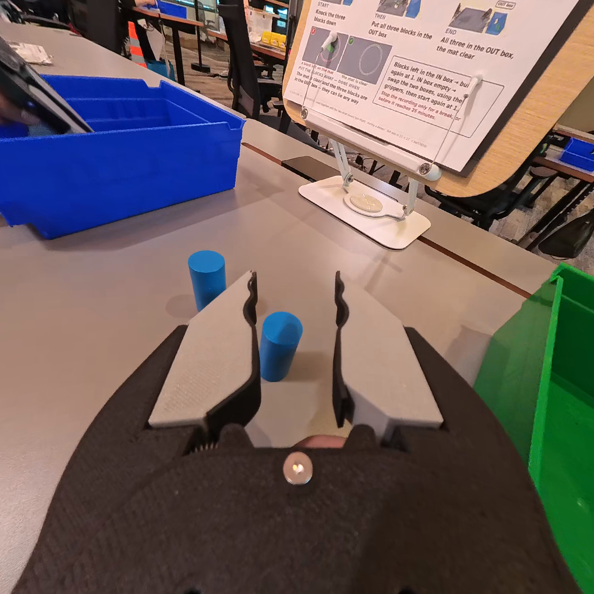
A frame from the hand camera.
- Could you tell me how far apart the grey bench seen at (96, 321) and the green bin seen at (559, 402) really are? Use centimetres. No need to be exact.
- 45cm.
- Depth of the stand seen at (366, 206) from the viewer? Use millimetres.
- 456mm.
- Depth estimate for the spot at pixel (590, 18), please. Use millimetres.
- 206mm.
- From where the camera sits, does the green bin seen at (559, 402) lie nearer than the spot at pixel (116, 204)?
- Yes.
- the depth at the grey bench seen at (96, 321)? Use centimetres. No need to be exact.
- 22cm.
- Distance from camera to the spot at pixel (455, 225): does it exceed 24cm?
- Yes.
